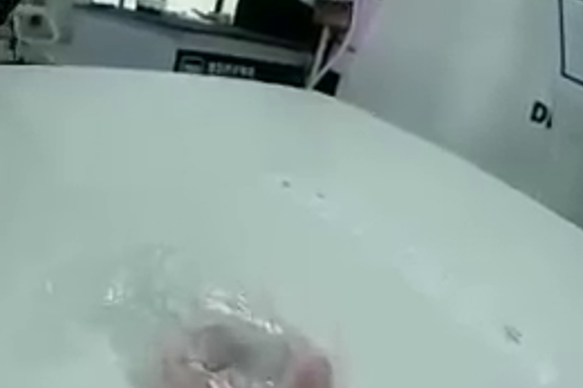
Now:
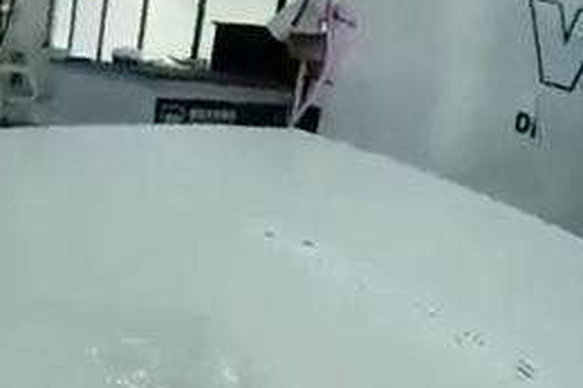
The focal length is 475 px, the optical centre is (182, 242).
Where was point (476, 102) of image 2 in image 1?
[495, 86]
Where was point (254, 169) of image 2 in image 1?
[271, 122]
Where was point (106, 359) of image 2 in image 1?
[122, 276]
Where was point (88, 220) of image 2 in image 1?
[108, 152]
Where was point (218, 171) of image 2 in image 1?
[236, 120]
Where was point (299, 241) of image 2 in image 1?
[310, 191]
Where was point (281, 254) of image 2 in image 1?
[292, 200]
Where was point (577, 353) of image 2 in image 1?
[568, 331]
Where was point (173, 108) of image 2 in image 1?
[194, 60]
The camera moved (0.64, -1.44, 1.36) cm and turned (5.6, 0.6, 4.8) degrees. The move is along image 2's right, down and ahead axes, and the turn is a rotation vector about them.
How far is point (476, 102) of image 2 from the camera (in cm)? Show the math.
In image 1: (495, 86)
Lens distortion: too large to triangulate
Depth by eye ≈ 208.0 cm
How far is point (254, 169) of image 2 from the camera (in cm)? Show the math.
In image 1: (271, 122)
Lens distortion: small
With the camera's turn undone = (271, 122) rotated by (-5.6, -0.6, -4.8) degrees = (256, 164)
Parallax in y = 164 - 169 = -5 px, too small to triangulate
Depth by eye ≈ 65.4 cm
